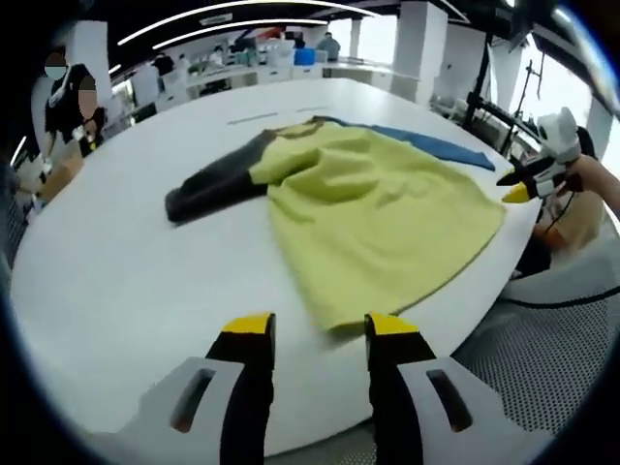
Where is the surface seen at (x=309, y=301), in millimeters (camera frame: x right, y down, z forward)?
(-7, 60, 159)

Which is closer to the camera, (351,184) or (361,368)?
(361,368)

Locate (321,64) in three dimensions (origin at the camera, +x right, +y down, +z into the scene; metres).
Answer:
(0.040, -2.243, 2.177)

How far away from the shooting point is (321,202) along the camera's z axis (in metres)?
0.233

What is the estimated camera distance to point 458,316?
14.6cm

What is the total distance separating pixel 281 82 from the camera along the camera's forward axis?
0.835 m

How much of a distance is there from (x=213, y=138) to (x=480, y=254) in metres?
0.515

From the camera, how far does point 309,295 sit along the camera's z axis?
0.527 ft

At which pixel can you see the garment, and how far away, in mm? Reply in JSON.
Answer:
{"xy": [377, 219], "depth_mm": 221}

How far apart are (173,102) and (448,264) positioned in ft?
8.155

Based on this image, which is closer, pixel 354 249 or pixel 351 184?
pixel 354 249

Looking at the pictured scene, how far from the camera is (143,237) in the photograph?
19.4 cm

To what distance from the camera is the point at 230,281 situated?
168 millimetres

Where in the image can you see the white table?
[125,280]

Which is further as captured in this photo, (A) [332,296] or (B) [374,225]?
(B) [374,225]

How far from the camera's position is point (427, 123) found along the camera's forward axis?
506 mm

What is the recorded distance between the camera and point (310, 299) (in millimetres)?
159

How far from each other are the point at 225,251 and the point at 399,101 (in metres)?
0.839

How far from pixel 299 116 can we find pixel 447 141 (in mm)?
377
